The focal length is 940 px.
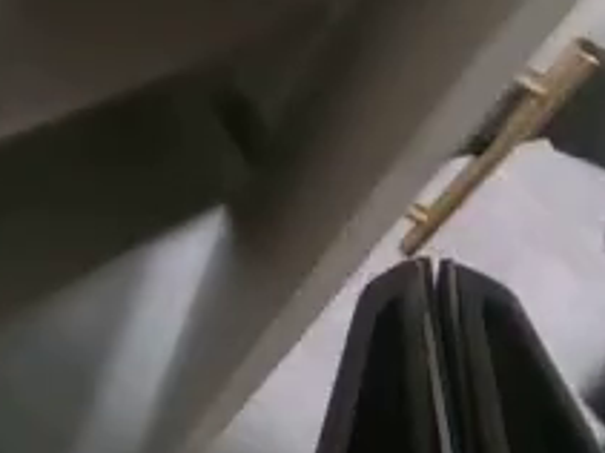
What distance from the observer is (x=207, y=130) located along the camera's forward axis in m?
0.974

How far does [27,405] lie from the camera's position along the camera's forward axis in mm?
904

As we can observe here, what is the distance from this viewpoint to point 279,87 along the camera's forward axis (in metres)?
0.877

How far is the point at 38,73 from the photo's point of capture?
2.001 feet

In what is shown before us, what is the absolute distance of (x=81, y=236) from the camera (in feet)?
2.863

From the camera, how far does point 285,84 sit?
0.865 metres

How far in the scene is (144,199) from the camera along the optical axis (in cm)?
92.4

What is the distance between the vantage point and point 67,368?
37.05 inches
